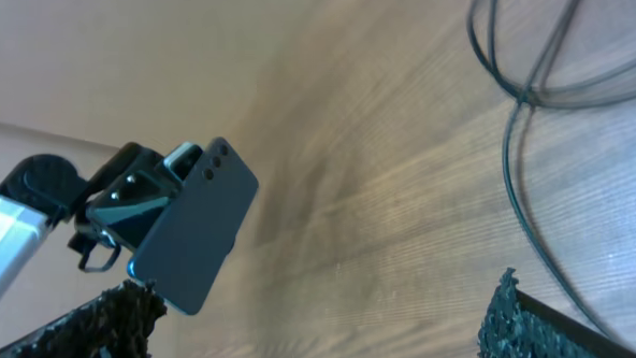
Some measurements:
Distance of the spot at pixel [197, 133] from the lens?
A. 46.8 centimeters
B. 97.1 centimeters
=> B. 97.1 centimeters
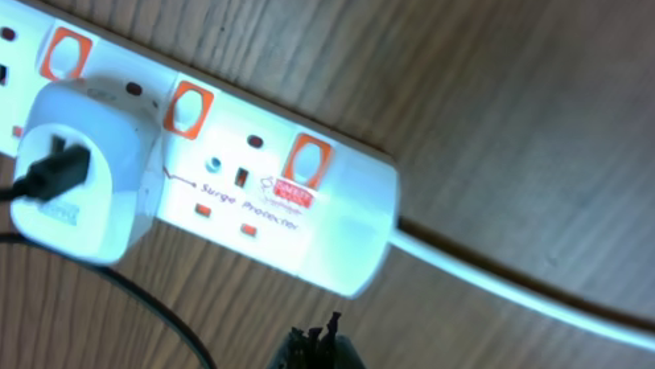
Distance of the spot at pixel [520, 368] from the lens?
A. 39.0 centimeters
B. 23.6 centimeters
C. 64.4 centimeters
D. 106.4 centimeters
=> B. 23.6 centimeters
